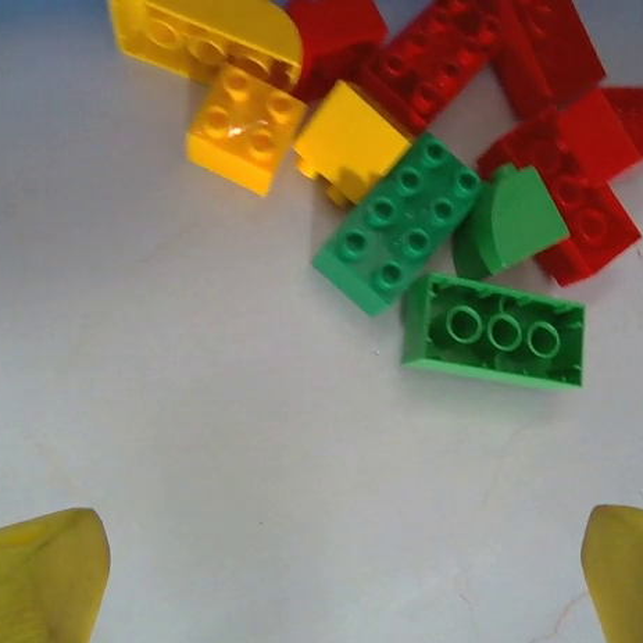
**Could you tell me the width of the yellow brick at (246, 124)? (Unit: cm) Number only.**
3.1

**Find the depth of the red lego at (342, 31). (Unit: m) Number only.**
0.187

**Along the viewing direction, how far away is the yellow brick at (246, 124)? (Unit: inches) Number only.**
7.2

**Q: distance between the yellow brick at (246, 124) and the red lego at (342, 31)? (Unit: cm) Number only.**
4.7

